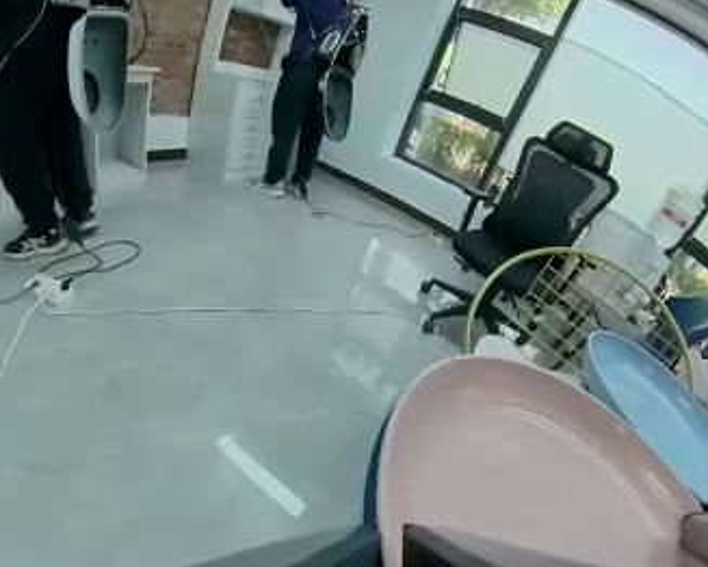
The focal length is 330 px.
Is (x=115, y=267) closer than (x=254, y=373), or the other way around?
(x=254, y=373)

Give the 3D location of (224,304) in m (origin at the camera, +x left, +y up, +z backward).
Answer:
(0.506, -0.067, -1.256)

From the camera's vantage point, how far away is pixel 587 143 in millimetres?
1372

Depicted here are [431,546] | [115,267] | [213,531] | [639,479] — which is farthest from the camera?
[115,267]

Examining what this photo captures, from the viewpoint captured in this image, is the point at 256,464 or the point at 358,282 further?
the point at 358,282

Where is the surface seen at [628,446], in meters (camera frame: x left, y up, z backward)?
(-0.157, -0.085, -0.133)

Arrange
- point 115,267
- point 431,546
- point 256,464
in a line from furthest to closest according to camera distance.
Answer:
point 115,267 > point 256,464 > point 431,546

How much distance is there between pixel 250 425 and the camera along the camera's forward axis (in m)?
0.836

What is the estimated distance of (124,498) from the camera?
1.862ft

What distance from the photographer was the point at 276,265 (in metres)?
1.616

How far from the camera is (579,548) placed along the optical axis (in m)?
0.104

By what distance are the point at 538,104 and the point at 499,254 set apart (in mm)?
1919

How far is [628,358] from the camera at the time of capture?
265 millimetres

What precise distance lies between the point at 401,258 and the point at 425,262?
0.584 ft

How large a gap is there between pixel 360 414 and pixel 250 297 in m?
0.677

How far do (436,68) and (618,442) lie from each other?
348.7 cm

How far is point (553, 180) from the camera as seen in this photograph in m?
1.487

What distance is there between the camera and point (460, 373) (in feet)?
0.476

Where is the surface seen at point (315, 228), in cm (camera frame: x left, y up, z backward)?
(24.6, 35.3, -213.0)

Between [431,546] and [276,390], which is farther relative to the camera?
[276,390]

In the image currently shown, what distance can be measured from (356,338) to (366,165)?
238.3cm

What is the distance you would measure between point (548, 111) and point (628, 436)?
3.097 meters

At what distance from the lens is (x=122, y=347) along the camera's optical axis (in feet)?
3.077
